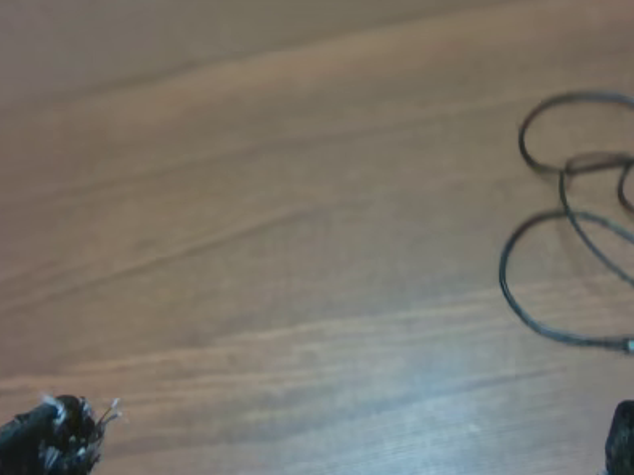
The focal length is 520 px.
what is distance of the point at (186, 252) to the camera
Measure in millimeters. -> 518 mm
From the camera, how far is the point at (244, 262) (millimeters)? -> 497 mm
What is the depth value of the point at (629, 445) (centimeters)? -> 8.5 cm
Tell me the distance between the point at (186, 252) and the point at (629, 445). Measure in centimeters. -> 46.9 cm
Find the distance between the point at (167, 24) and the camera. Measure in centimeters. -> 62.3 cm
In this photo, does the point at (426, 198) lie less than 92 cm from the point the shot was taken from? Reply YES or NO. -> YES
